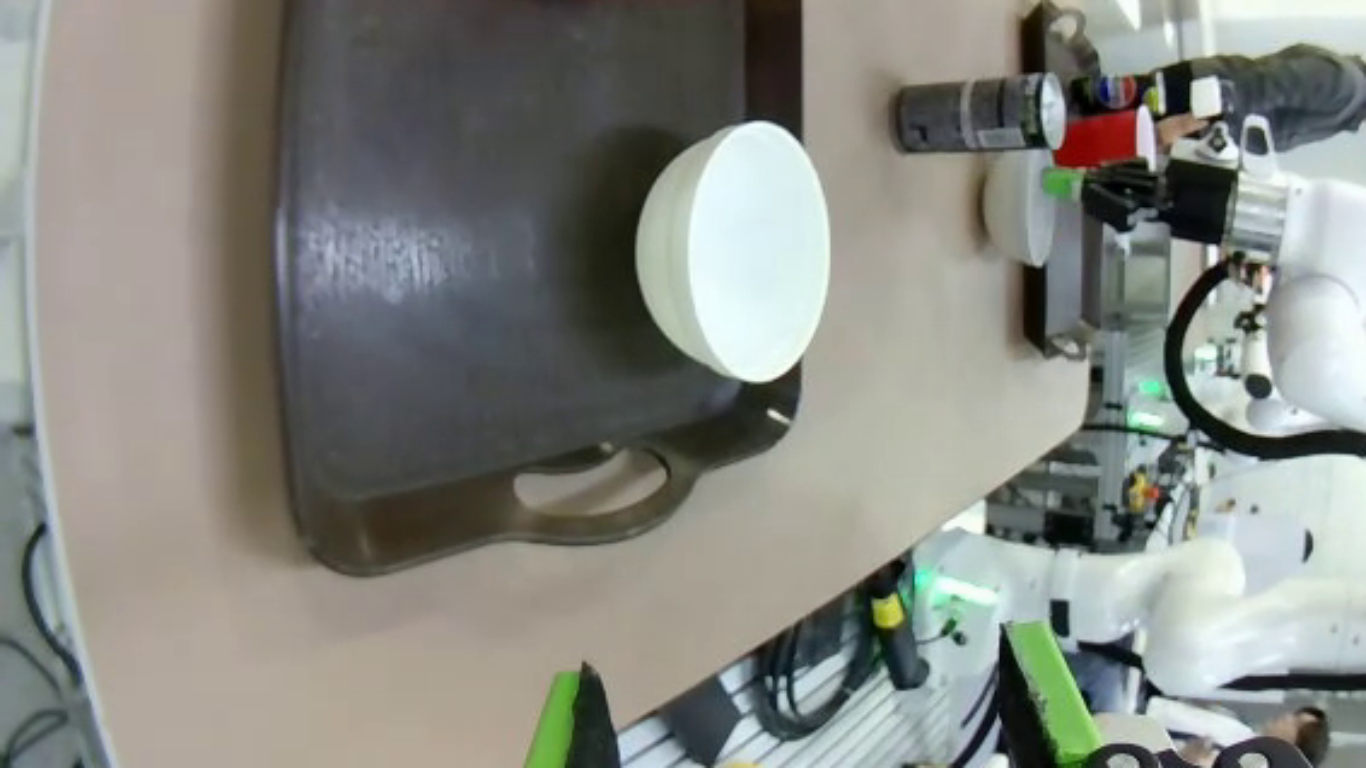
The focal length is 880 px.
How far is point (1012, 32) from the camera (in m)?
0.849
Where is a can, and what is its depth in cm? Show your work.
Location: (1017, 112)
Endpoints: (978, 80), (981, 150)
Apparent span = √((981 - 978)² + (150 - 80)²) = 70 px
Physical span ≈ 4.8 cm
Distance = focal length × physical span / apparent span = 880 × 4.8 / 70 = 60.3 cm
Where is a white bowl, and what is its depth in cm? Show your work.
Location: (732, 252)
Endpoints: (732, 126), (732, 377)
Apparent span = 377 - 126 = 251 px
Physical span ≈ 10.3 cm
Distance = focal length × physical span / apparent span = 880 × 10.3 / 251 = 36.1 cm
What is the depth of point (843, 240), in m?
0.557
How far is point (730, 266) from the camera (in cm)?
35.7
